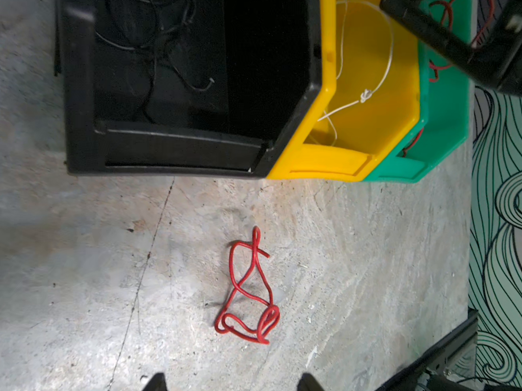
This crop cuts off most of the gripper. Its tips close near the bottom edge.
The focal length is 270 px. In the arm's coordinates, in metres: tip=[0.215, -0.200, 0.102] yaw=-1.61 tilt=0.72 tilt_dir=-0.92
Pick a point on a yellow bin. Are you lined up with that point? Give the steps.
Yellow bin: pixel (375, 123)
Going straight down, the gripper lands at: (146, 312)
Gap right in the image ≈ 0.187 m
Gap up in the image ≈ 0.137 m
Image right, in the arm's axes = (cos(yaw), sin(yaw)) = (cos(-1.61), sin(-1.61)) = (-0.039, -0.999)
Image up, in the arm's axes = (-sin(yaw), cos(yaw)) = (0.999, -0.039)
Move = gap right * image right + gap up * image up = 0.187 * (-0.039, -0.999) + 0.137 * (0.999, -0.039) = (0.130, -0.192) m
Goal = tip + move = (0.215, -0.200) + (0.130, -0.192) = (0.345, -0.392) m
Length of the move = sqrt(0.130^2 + (-0.192)^2) = 0.232 m
Lined up (within 0.02 m)? 0.232 >= 0.02, so no
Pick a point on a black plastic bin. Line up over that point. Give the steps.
Black plastic bin: pixel (249, 40)
Going straight down, the gripper lands at: (146, 312)
Gap right in the image ≈ 0.060 m
Gap up in the image ≈ 0.168 m
Image right, in the arm's axes = (cos(yaw), sin(yaw)) = (cos(-1.61), sin(-1.61)) = (-0.039, -0.999)
Image up, in the arm's axes = (-sin(yaw), cos(yaw)) = (0.999, -0.039)
Move = gap right * image right + gap up * image up = 0.060 * (-0.039, -0.999) + 0.168 * (0.999, -0.039) = (0.165, -0.066) m
Goal = tip + move = (0.215, -0.200) + (0.165, -0.066) = (0.380, -0.266) m
Length of the move = sqrt(0.165^2 + (-0.066)^2) = 0.178 m
Lined up before moving (within 0.02 m)? 0.178 >= 0.02, so no
